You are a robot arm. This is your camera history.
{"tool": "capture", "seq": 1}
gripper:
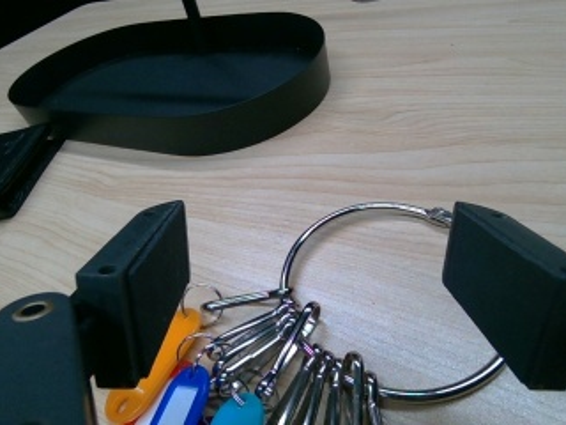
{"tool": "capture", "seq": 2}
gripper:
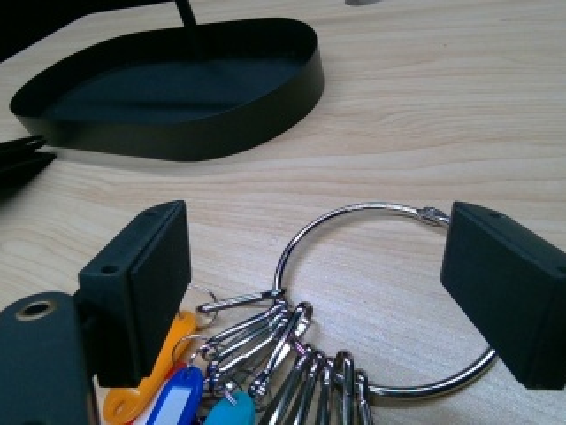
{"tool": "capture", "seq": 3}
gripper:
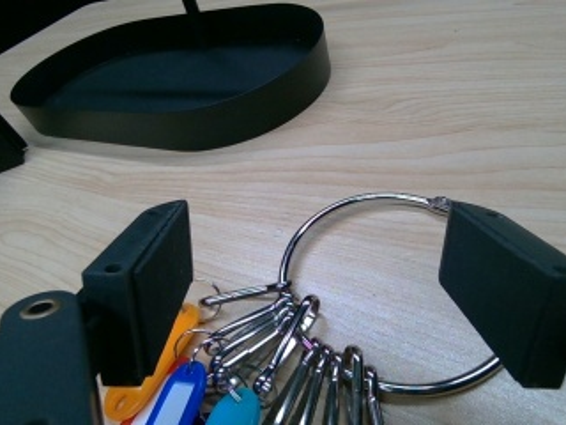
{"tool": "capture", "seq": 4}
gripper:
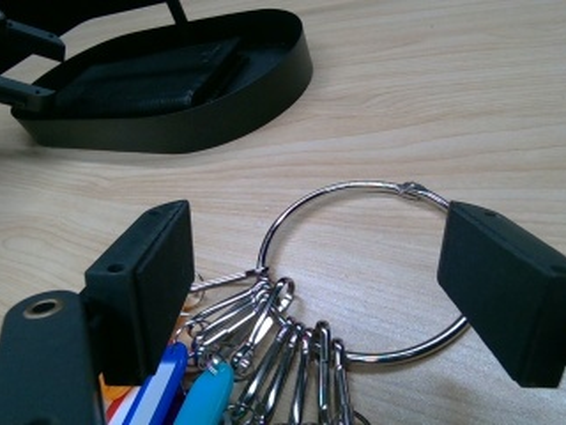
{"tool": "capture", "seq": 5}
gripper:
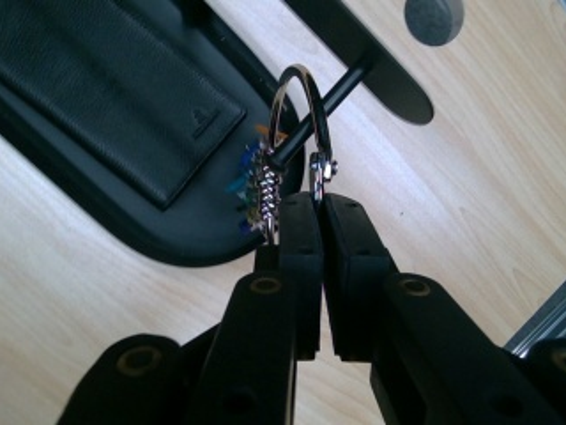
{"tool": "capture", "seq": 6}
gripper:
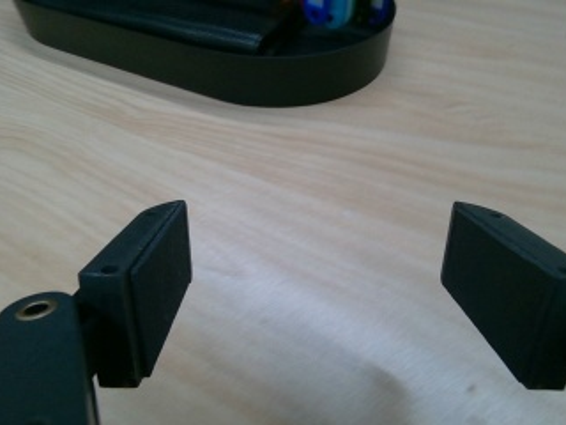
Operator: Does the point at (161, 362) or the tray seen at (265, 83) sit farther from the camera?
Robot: the tray seen at (265, 83)
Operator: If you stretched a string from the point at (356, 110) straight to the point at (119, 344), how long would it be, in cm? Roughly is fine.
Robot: 18 cm
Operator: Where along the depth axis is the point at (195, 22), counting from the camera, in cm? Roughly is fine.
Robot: 25 cm
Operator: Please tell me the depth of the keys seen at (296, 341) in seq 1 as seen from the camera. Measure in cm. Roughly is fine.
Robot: 14 cm
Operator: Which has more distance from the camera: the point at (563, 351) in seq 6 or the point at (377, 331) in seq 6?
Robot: the point at (377, 331) in seq 6
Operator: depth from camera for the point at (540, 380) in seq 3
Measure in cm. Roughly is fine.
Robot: 7 cm
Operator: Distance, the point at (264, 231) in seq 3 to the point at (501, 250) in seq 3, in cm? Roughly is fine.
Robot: 12 cm
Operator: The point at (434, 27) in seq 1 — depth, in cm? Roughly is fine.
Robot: 31 cm
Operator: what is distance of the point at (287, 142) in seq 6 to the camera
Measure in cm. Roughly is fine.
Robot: 20 cm
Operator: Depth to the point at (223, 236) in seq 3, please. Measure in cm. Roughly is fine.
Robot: 19 cm
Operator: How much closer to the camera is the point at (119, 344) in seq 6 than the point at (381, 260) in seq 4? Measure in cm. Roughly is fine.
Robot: 8 cm
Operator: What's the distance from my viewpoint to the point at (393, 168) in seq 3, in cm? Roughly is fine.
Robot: 19 cm
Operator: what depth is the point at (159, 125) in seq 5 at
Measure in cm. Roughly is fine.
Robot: 26 cm
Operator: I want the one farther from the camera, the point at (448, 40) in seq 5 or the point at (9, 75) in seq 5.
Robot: the point at (448, 40) in seq 5
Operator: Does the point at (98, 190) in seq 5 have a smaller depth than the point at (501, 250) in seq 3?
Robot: no
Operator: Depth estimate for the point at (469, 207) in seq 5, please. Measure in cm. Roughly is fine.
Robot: 32 cm
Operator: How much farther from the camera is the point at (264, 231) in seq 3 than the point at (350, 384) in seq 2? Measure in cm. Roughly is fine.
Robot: 6 cm
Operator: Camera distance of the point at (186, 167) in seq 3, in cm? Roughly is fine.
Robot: 24 cm
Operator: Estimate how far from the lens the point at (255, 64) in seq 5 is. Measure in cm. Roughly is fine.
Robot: 27 cm
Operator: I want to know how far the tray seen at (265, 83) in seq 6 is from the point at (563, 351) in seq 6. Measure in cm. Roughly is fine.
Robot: 18 cm
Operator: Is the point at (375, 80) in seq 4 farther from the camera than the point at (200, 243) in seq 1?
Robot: yes
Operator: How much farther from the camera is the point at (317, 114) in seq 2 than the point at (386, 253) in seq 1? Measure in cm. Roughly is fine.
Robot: 9 cm
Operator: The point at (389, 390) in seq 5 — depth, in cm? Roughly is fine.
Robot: 7 cm
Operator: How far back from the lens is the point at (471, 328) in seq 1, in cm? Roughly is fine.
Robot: 13 cm
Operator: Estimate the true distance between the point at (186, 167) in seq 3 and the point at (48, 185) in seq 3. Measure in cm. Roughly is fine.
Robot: 11 cm
